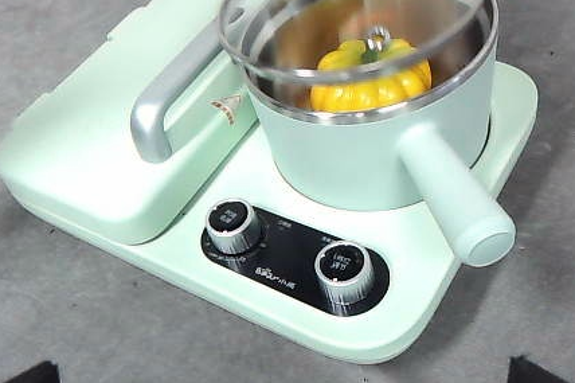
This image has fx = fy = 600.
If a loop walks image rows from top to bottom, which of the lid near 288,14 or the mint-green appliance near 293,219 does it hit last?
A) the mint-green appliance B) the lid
A
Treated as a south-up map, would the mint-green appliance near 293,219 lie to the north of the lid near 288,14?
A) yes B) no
A
